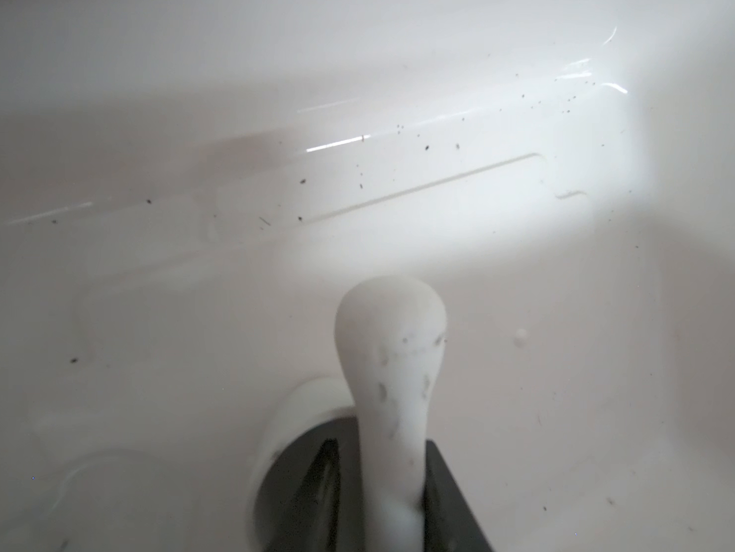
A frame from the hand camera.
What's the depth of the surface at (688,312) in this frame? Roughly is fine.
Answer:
Roughly 16 cm from the viewpoint.
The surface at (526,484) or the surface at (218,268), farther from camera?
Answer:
It would be the surface at (526,484).
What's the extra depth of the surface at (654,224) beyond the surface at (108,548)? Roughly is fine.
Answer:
That's about 5 cm.
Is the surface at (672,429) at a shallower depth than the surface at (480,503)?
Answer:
No.
